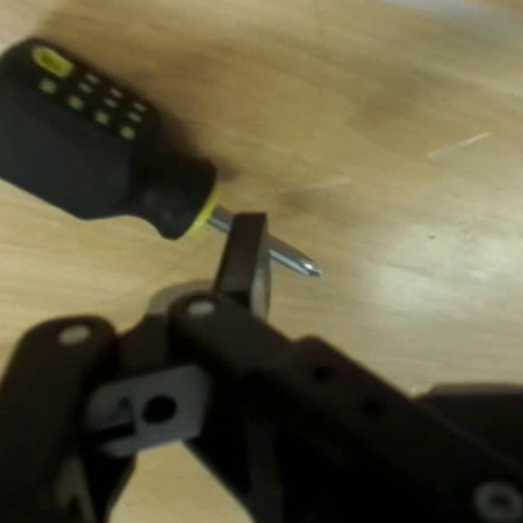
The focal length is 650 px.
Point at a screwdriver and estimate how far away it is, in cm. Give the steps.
Pixel: (65, 136)
Edges: (73, 214), (135, 94)
Apparent size = sqrt((135 - 73)^2 + (214 - 94)^2) = 135 px
Real size ≈ 3.3 cm
Distance from the camera = focal length * real size / apparent size = 650 * 3.3 / 135 = 15.9 cm
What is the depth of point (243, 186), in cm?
19.5
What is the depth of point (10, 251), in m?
0.202
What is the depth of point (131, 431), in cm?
10.5
